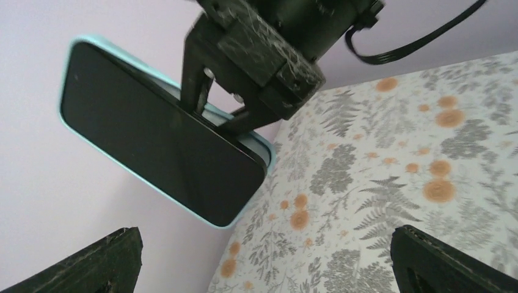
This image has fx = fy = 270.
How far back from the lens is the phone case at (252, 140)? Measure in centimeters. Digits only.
17
